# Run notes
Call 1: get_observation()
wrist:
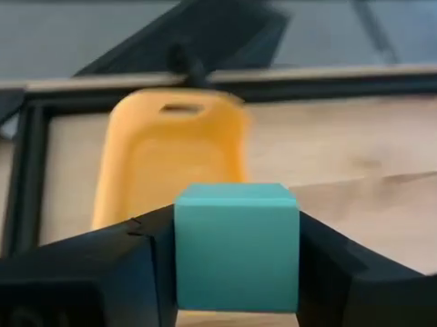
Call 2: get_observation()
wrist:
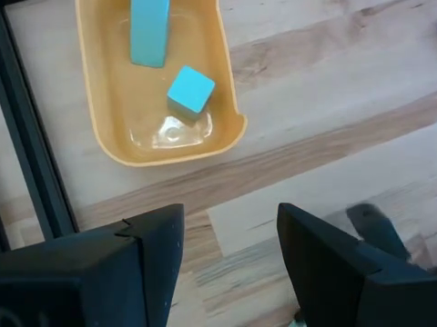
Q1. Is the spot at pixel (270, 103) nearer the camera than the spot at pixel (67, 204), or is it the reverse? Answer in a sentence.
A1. Of the spot at pixel (270, 103) and the spot at pixel (67, 204), the lower depth value goes to the spot at pixel (67, 204).

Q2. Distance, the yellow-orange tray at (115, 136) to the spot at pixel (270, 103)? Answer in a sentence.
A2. A string stretched from the yellow-orange tray at (115, 136) to the spot at pixel (270, 103) would measure 141 mm.

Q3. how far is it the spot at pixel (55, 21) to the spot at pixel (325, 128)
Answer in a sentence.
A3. A straight line from the spot at pixel (55, 21) to the spot at pixel (325, 128) would be 260 mm long.

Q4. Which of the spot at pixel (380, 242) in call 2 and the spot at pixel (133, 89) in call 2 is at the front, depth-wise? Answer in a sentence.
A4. Of the spot at pixel (380, 242) in call 2 and the spot at pixel (133, 89) in call 2, the camera is closer to the spot at pixel (380, 242) in call 2.

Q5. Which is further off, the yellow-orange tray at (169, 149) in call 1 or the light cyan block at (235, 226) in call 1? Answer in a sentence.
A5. Of the yellow-orange tray at (169, 149) in call 1 and the light cyan block at (235, 226) in call 1, the more remote from the camera is the yellow-orange tray.

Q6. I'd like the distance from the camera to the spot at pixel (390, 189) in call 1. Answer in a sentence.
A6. Looking through the camera, the spot at pixel (390, 189) in call 1 is about 290 mm away.

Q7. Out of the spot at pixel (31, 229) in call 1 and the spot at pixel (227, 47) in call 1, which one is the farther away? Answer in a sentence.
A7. For the spot at pixel (31, 229) in call 1 versus the spot at pixel (227, 47) in call 1, the deeper object is the spot at pixel (227, 47) in call 1.

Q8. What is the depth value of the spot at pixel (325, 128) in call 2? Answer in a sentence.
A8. The depth of the spot at pixel (325, 128) in call 2 is 280 mm.

